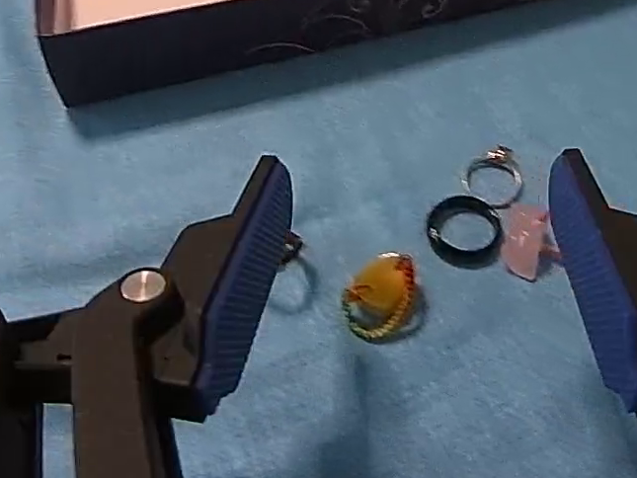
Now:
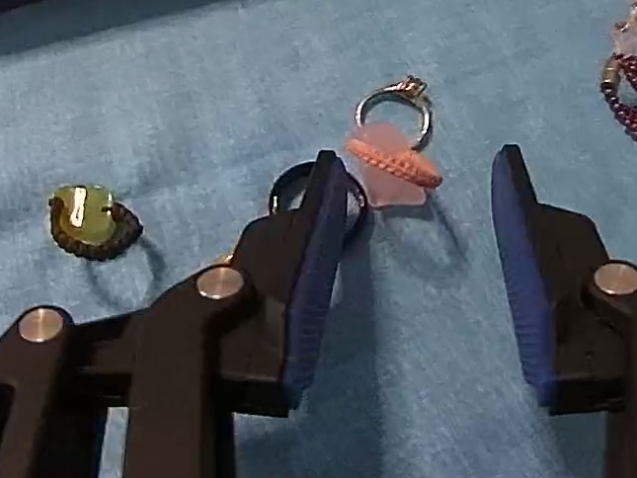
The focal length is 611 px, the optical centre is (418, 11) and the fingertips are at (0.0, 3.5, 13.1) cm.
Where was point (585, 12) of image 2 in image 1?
out of view
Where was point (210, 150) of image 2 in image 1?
[349, 191]
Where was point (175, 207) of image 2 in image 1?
[324, 233]
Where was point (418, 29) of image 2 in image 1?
[506, 99]
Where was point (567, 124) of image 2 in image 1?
[628, 168]
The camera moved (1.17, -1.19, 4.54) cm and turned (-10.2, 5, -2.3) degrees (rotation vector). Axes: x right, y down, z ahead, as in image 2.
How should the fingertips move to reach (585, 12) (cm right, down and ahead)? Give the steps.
Match in image 1: out of view, so can't triangulate
Depth ≈ 19.5 cm
Right of the camera = (x - centre x) * depth / focal length = (585 - 418) * 19.5 / 611 = 5.3 cm
Down from the camera = (y - centre y) * depth / focal length = (12 - 11) * 19.5 / 611 = 0.0 cm
From the fingertips = (right, down, depth) - fingertips = (5.3, 0.0, 19.5) - (0.0, 3.5, 13.1) = (5.3, -3.5, 6.4) cm
Would closing now pinch that exact spot? no
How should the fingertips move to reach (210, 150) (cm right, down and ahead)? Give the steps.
Match in image 1: (349, 191)
Lens distortion: too large to triangulate
Depth ≈ 13.7 cm
Right of the camera ≈ -5.0 cm
Down from the camera ≈ 3.3 cm
From the fingertips = (right, down, depth) - fingertips = (-5.0, 3.3, 13.7) - (0.0, 3.5, 13.1) = (-5.0, -0.2, 0.6) cm
Would closing now pinch that exact spot? maybe
